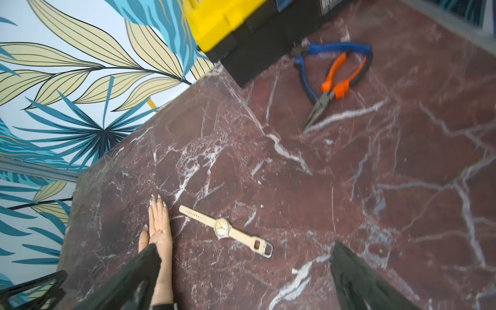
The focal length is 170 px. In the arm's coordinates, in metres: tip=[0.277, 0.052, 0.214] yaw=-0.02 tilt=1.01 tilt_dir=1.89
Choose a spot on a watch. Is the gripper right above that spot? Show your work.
Watch: pixel (222, 227)
Going straight down, the gripper lands at: (310, 248)
Error right in the picture ~ -0.154 m
Error up in the picture ~ 0.031 m
Picture right, in the arm's axes = (cos(yaw), sin(yaw)) = (cos(-0.02), sin(-0.02)) = (1.000, -0.020)
Picture up, in the arm's axes = (-sin(yaw), cos(yaw)) = (0.020, 1.000)
Move = error right * picture right + error up * picture up = -0.154 * (1.000, -0.020) + 0.031 * (0.020, 1.000) = (-0.153, 0.034) m
Target = tip + move = (0.277, 0.052) + (-0.153, 0.034) = (0.124, 0.086) m
Length of the move = sqrt((-0.153)**2 + 0.034**2) = 0.157 m
Lined up (within 0.02 m)? 0.157 >= 0.02, so no
